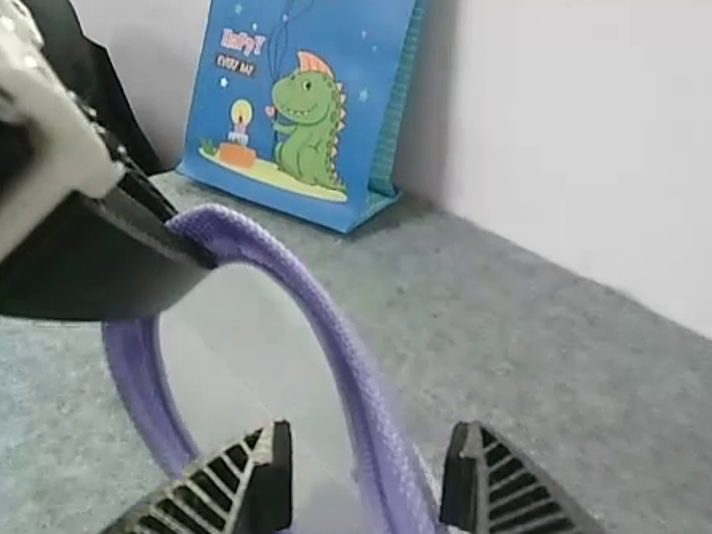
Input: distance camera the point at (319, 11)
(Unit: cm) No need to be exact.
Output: Around 58 centimetres.
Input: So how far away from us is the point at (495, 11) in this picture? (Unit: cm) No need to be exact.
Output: Approximately 55 centimetres.
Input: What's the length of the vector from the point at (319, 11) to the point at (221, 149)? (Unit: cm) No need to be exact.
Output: The distance is about 14 centimetres.
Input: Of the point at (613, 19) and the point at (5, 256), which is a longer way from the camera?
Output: The point at (613, 19) is further away.
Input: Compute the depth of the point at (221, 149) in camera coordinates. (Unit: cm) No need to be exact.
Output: Around 64 centimetres.
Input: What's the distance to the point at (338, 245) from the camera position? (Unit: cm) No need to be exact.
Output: Roughly 56 centimetres from the viewpoint.
